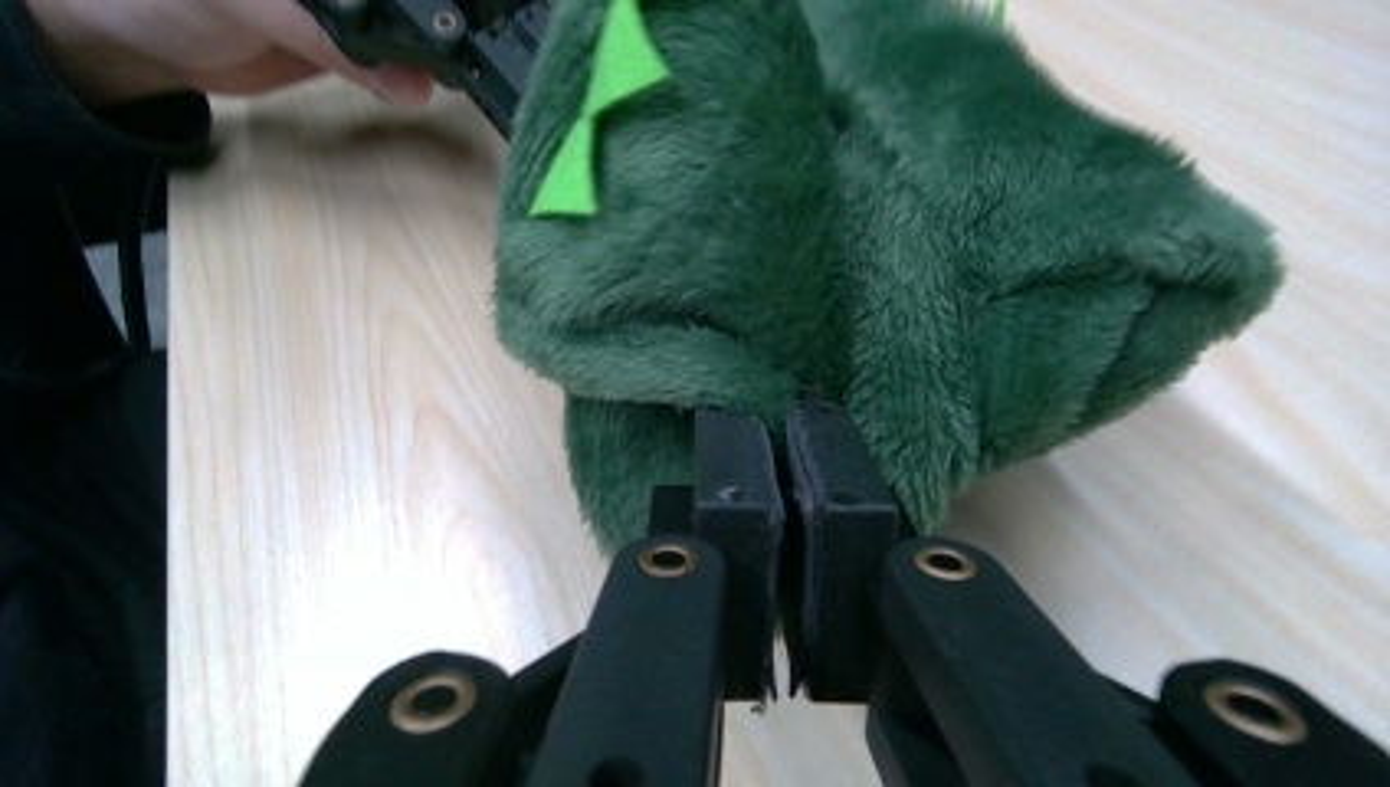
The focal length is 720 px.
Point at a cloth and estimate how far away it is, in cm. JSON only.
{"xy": [886, 237], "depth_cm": 12.0}
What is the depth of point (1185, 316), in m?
0.094
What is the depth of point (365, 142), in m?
0.290
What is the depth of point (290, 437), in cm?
19.6
